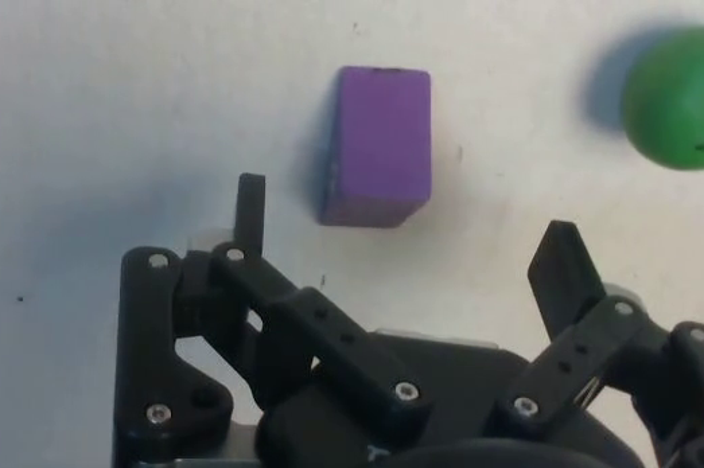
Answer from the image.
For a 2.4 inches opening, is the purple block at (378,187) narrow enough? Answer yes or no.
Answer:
yes
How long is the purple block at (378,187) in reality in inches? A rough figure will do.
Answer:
2
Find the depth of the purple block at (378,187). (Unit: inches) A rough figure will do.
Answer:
10
